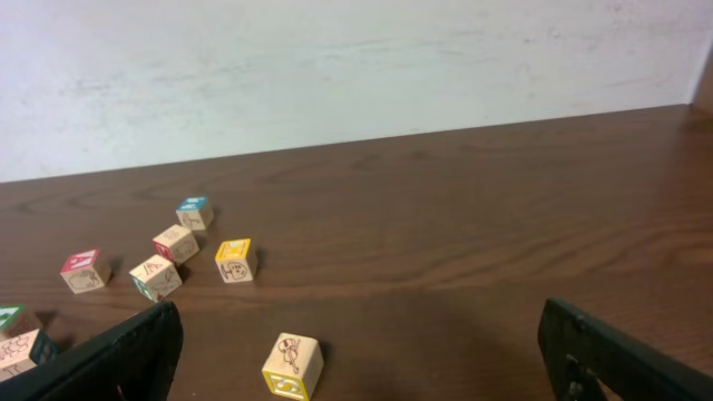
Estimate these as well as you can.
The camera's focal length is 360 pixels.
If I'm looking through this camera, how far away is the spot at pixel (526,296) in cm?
30.2cm
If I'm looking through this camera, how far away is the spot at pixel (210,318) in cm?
32.2cm
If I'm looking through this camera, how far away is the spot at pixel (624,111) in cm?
58.8cm
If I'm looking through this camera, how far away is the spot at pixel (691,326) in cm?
26.2cm
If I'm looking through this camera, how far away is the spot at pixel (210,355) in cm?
28.9cm
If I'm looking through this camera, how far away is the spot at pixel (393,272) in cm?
34.5cm
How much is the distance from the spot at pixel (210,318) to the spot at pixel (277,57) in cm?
38.1cm
